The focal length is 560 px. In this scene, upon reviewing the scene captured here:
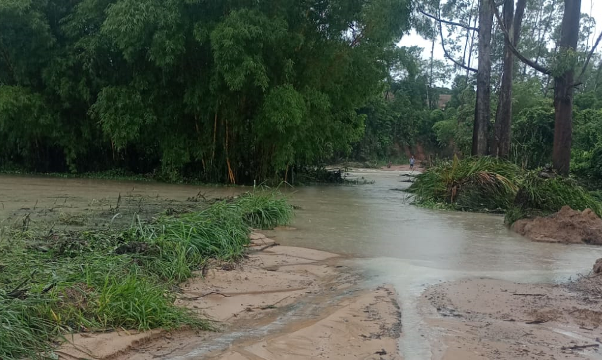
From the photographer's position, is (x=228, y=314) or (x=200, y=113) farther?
(x=200, y=113)

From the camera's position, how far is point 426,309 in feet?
15.4

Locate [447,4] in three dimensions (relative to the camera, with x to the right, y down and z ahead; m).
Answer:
(4.74, -5.66, 18.02)

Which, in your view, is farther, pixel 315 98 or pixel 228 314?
pixel 315 98

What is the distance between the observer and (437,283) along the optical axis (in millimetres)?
5613

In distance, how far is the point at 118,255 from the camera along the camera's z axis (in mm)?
4976

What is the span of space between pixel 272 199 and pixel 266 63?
680 centimetres

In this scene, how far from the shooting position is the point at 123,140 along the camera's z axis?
16.0 metres

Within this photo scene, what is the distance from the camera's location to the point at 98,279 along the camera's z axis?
14.0 feet

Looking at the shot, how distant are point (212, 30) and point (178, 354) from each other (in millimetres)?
11972

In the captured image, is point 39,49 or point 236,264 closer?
point 236,264

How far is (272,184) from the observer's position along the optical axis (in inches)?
664

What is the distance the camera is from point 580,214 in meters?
8.96

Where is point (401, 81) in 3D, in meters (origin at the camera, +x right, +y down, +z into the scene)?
(9.23, -9.01, 51.25)

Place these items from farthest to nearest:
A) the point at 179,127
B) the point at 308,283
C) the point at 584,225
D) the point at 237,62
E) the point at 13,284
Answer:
1. the point at 179,127
2. the point at 237,62
3. the point at 584,225
4. the point at 308,283
5. the point at 13,284

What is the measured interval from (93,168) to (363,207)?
10.7 meters

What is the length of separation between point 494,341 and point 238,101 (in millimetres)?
12432

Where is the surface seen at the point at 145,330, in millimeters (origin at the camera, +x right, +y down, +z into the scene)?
(-1009, 978, 3692)

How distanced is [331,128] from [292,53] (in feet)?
10.7

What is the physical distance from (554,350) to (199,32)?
40.1 ft

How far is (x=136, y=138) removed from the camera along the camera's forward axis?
53.2 feet

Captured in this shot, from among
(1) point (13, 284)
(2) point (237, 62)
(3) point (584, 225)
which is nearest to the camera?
(1) point (13, 284)

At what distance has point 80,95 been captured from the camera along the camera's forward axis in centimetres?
1719
